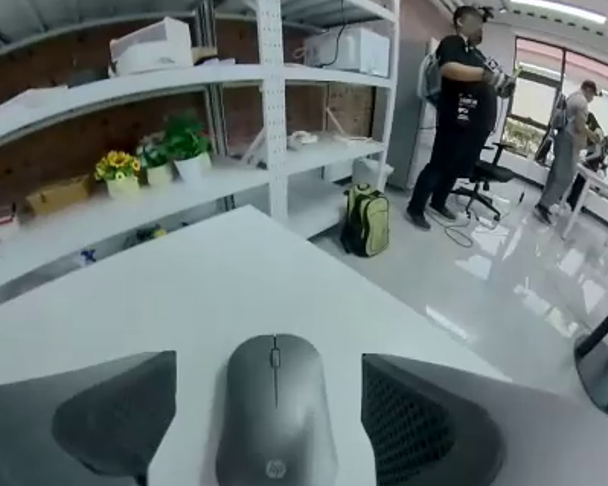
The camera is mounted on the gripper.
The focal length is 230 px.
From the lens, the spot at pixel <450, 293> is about 51 inches away.
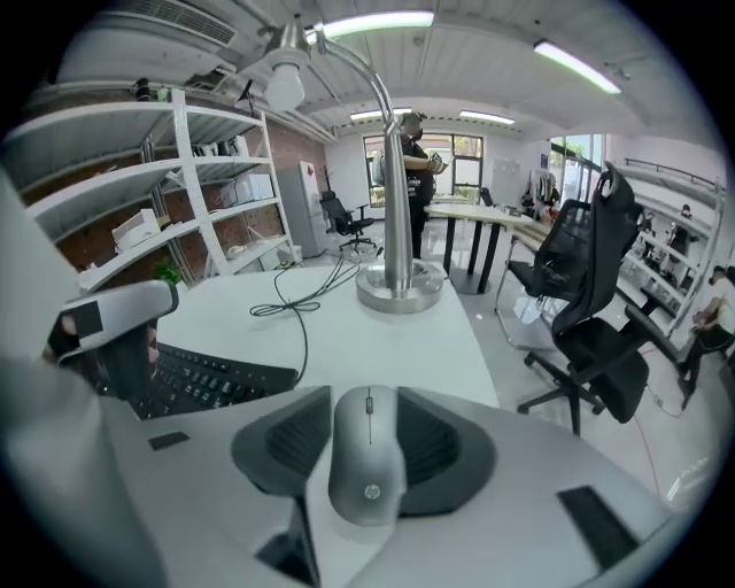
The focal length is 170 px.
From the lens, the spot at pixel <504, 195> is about 144 inches away.
